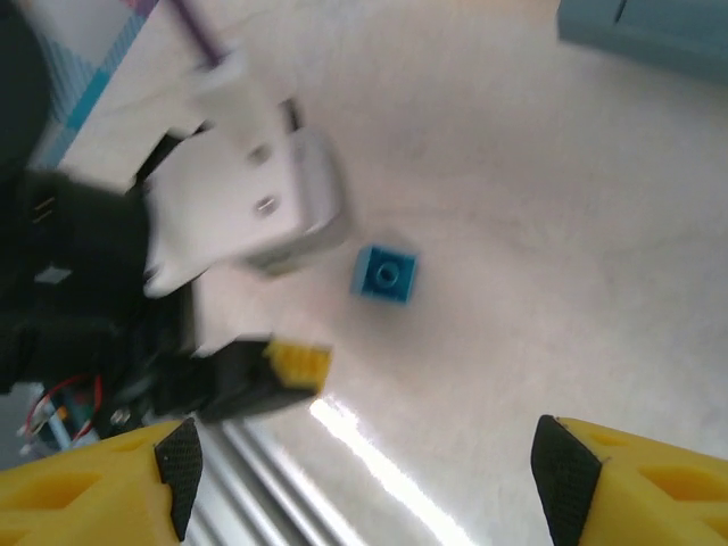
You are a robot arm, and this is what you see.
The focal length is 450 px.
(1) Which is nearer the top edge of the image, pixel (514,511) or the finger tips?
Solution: the finger tips
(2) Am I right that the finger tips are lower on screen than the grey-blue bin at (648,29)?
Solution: yes
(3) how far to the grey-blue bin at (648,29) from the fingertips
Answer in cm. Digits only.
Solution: 24.0
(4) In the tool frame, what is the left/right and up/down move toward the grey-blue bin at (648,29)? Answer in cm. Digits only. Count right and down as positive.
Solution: [13.8, -8.4]
